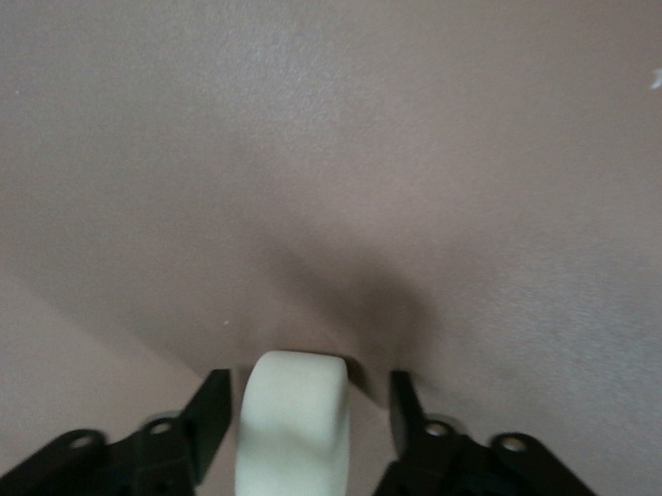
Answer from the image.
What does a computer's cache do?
Keeps frequently used data quickly accessible

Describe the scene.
Two black gripper fingers reach in from the bottom of the view, with a pale, whitish rounded block between them. Behind them is a plain, slightly shiny greyish-beige surface with soft shadows. A small white speck shows near the right edge.

From the spot at pixel column 254, row 384, how far is the point at pixel column 292, row 424 (centimetres)?
It comes to 1.8 centimeters.

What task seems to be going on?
The gripper seems to be picking up or placing a pale rounded block.

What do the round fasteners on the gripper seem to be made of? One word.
Metal

